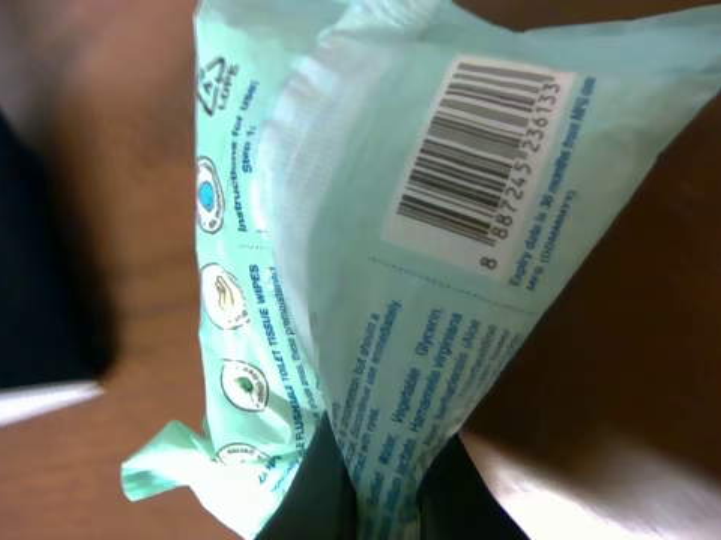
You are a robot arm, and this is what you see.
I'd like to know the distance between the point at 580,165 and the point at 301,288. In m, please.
about 0.045 metres
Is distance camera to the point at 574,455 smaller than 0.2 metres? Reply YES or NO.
YES
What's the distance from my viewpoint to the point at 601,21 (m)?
about 0.080 metres
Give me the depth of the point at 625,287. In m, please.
about 0.082 metres
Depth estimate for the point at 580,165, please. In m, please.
about 0.063 metres
